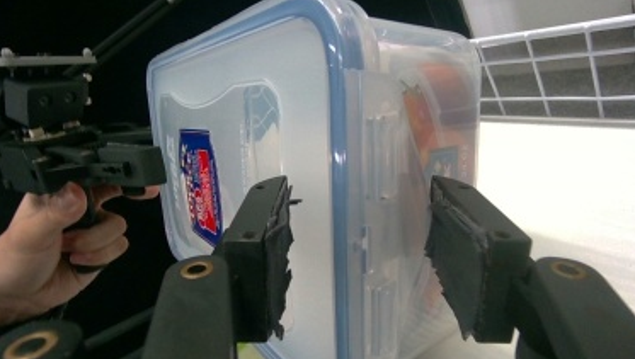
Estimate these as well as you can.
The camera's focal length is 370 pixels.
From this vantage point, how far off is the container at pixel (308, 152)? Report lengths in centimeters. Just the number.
11.4
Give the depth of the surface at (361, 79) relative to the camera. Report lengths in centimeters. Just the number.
9.1
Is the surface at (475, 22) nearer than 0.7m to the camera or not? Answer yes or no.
No.
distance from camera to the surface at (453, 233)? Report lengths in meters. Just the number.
0.085
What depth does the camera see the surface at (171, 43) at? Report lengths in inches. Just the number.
45.4
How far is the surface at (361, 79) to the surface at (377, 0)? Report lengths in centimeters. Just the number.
135.5
